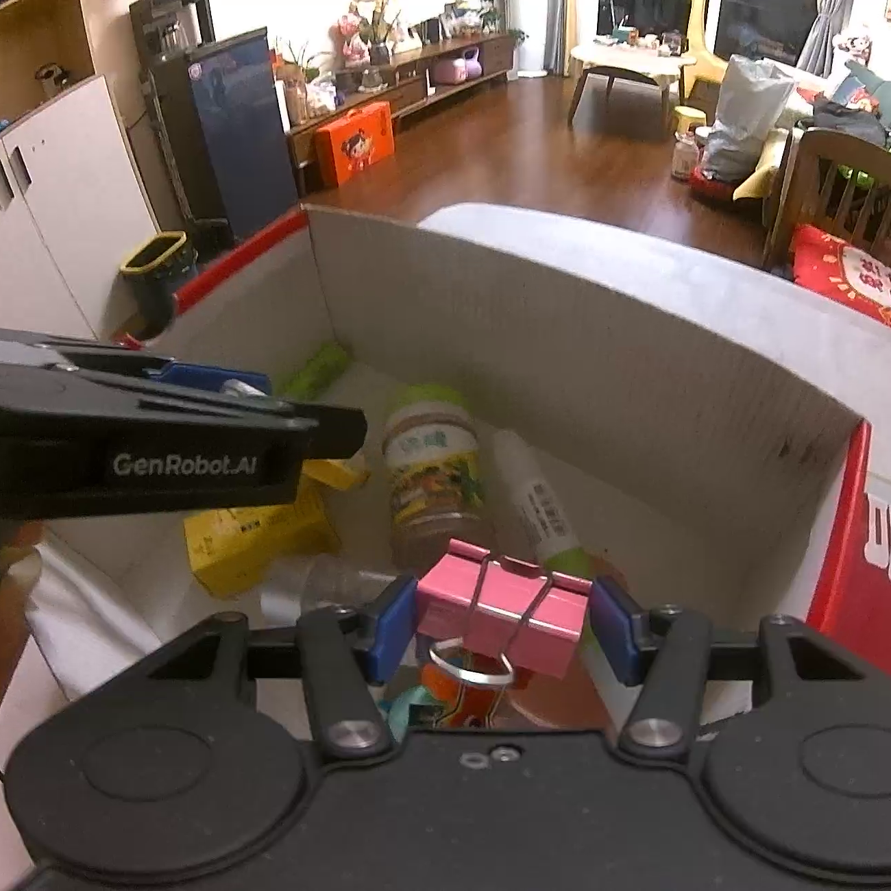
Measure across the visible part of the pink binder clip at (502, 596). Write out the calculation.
Real size ≈ 3.0 cm
Edges: (485, 655), (514, 558)
Apparent size = sqrt((514 - 485)^2 + (655 - 558)^2) = 101 px
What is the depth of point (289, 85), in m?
1.673
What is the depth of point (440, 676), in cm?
17.3
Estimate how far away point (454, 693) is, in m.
0.171
